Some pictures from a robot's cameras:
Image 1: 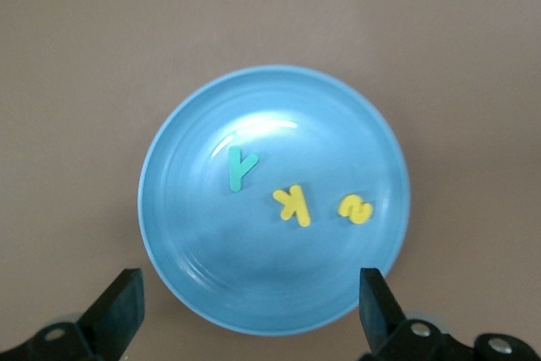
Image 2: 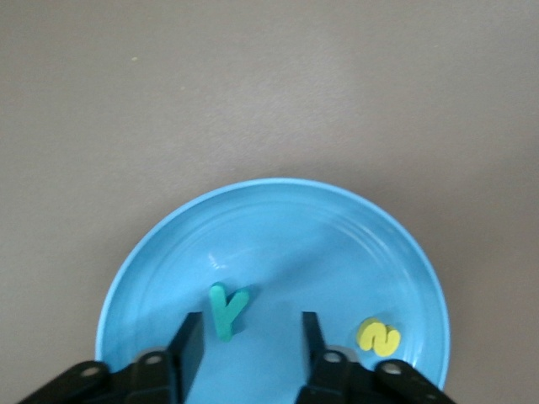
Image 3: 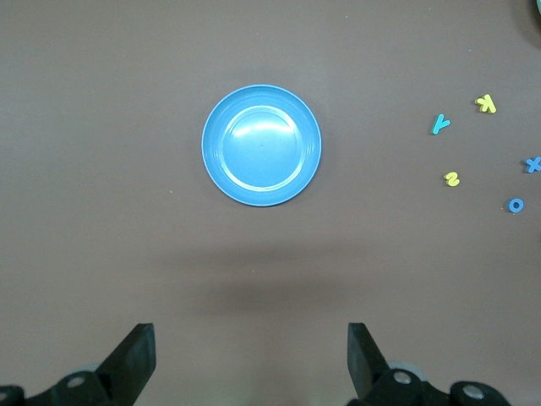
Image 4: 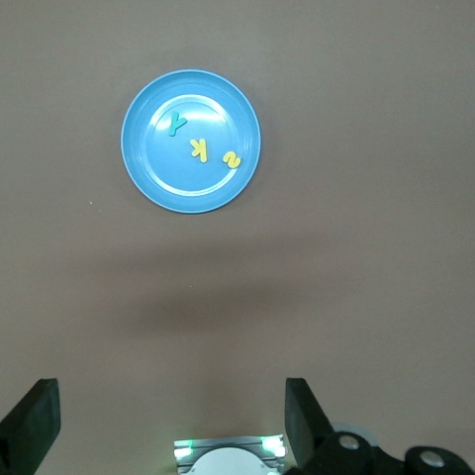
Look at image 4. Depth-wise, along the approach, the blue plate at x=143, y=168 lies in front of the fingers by 0.41 m.
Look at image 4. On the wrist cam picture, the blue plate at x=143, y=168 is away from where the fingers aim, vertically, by 0.13 m up.
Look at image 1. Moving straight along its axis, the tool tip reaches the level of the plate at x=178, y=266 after 0.10 m.
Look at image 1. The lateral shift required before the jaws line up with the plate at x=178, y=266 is 0.06 m to the left.
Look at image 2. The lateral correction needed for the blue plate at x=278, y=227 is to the right.
